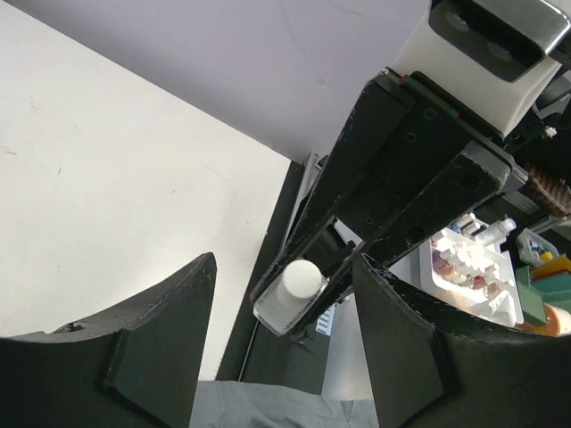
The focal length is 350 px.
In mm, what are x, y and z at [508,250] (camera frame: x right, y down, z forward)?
(1542, 214, 2415)

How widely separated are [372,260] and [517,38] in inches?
3.50

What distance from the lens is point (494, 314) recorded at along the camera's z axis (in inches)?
25.93

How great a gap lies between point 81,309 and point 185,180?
27.2cm

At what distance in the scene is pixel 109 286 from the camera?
489 mm

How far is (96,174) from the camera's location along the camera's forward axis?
1.847ft

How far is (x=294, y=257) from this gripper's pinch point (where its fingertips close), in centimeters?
3.1

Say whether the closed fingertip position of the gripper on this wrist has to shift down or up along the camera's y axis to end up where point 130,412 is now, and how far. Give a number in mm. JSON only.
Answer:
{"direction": "down", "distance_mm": 23}

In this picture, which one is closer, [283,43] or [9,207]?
[9,207]

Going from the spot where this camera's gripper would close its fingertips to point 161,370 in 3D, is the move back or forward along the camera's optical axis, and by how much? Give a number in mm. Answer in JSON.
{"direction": "back", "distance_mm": 64}

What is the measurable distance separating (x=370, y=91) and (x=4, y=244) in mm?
520

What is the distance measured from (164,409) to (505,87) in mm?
165

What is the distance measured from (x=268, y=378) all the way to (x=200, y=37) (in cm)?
62.7

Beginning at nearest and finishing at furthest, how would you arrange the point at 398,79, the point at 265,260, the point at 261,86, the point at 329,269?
the point at 398,79
the point at 329,269
the point at 265,260
the point at 261,86

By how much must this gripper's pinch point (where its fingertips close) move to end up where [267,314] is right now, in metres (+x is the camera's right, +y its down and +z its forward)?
(-0.008, 0.029, 0.020)

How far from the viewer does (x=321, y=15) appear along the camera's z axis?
59.8 centimetres

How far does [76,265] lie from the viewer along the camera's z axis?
48.4 centimetres

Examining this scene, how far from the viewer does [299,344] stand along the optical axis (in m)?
0.566

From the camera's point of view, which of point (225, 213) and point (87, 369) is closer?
point (87, 369)

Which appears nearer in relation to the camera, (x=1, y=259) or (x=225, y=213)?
(x=1, y=259)

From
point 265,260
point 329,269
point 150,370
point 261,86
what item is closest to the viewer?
point 150,370

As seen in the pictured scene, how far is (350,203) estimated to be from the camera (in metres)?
0.197

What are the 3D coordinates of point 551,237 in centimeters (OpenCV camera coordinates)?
(191.0, 13.1, 250.1)

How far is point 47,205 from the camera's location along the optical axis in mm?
506

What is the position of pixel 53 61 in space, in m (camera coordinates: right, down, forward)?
(-0.428, -0.290, 0.633)

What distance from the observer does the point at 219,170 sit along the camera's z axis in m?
0.679

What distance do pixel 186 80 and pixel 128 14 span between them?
15.6 centimetres
